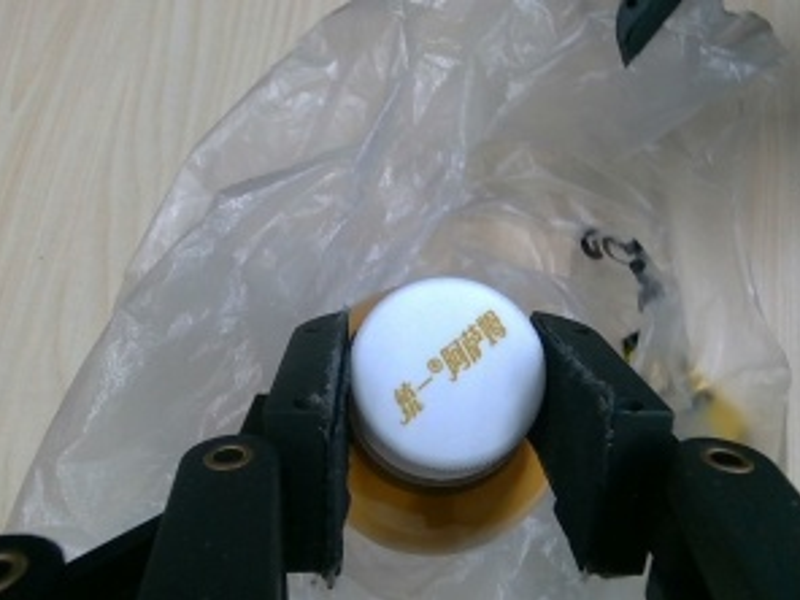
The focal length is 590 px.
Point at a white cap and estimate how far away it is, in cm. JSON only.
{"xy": [447, 358], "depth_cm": 9.0}
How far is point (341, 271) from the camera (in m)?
0.19
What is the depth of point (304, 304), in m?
0.18
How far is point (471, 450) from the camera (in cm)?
8.7
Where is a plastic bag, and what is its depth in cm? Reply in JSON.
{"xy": [450, 144], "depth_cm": 19.9}
